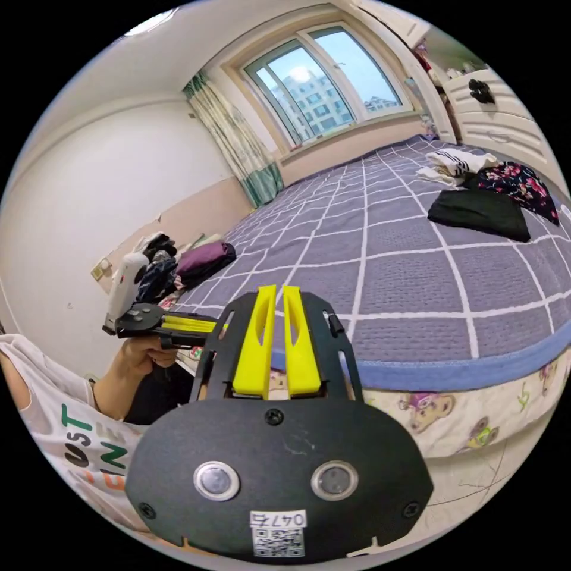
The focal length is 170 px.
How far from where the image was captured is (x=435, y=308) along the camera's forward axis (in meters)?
0.181

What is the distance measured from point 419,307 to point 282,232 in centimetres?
61.0

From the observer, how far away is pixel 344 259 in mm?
373

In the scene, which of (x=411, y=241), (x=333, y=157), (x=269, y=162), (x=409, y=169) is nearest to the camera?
(x=411, y=241)

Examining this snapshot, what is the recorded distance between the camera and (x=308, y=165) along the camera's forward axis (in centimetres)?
155.7

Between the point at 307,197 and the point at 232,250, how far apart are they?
1.994ft

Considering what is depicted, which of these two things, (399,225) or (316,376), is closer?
(316,376)

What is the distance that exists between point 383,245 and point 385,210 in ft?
0.665

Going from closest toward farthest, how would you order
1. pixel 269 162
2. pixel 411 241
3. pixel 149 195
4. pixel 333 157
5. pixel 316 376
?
pixel 316 376 < pixel 411 241 < pixel 149 195 < pixel 333 157 < pixel 269 162

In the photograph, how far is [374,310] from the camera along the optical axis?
0.237 metres

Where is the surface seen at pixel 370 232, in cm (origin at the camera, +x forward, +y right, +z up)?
(39.5, 22.3, 14.6)

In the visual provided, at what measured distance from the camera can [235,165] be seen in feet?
5.240

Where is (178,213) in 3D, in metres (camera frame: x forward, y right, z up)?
(1.264, -0.991, 0.691)

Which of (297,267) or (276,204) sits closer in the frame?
(297,267)

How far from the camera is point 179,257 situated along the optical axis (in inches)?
39.20

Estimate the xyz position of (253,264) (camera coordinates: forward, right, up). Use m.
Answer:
(0.590, -0.117, 0.084)

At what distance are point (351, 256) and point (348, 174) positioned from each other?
1.081 m

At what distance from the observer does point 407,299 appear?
217 mm

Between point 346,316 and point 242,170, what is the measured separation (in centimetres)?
205.7

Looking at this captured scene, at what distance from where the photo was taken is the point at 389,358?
0.175 meters

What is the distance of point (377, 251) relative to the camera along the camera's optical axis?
0.330 m

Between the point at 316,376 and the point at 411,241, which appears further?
the point at 411,241

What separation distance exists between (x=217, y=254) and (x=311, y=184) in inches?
45.05
